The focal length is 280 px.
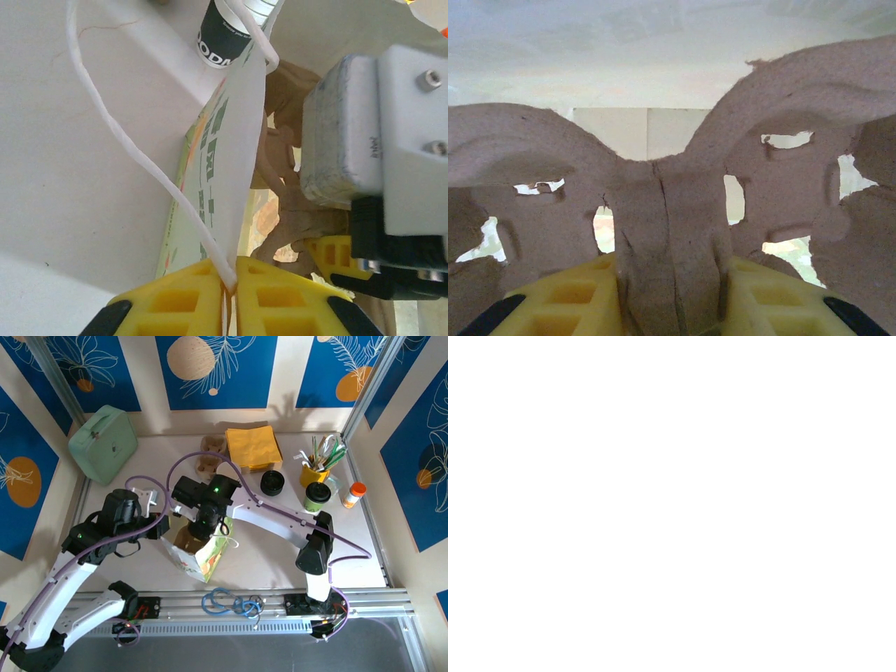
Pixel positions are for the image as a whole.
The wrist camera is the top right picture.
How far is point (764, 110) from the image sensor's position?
6.3 centimetres

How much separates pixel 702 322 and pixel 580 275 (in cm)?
3.5

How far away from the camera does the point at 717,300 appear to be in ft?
0.23

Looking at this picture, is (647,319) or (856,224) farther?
(856,224)

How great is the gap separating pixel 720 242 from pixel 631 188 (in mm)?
26

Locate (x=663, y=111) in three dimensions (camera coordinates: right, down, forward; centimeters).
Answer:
(-0.7, -5.3, 26.0)

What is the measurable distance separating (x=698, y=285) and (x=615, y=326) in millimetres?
23

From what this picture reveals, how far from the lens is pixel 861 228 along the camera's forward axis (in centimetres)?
11.2

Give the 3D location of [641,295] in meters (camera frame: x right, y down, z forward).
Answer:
(-0.007, 0.032, 0.068)

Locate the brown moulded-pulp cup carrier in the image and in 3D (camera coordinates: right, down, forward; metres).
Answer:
(658, 203), at (-0.003, 0.009, 0.067)

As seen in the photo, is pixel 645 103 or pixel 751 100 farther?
pixel 645 103

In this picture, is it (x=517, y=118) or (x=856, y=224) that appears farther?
(x=856, y=224)

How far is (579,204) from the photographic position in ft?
0.32

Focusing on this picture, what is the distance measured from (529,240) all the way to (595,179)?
0.05 meters

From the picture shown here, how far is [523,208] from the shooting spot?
0.313 feet

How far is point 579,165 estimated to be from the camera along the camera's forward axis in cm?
6.6

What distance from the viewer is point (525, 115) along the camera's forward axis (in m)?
0.06

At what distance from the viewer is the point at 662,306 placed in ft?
0.23
